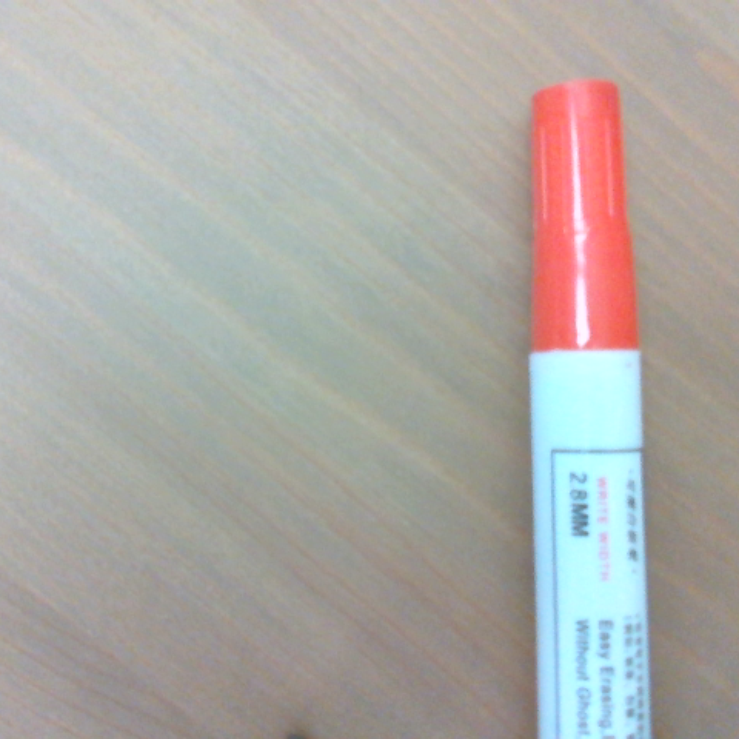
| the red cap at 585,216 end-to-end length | 4 centimeters |
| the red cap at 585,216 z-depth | 14 centimeters |
